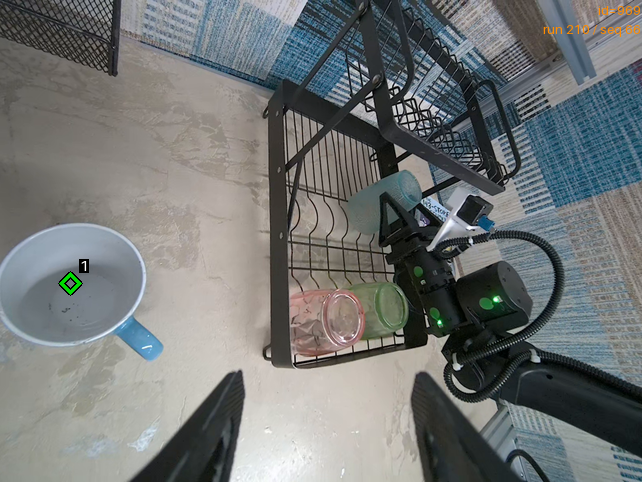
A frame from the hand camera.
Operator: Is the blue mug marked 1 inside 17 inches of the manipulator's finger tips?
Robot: yes
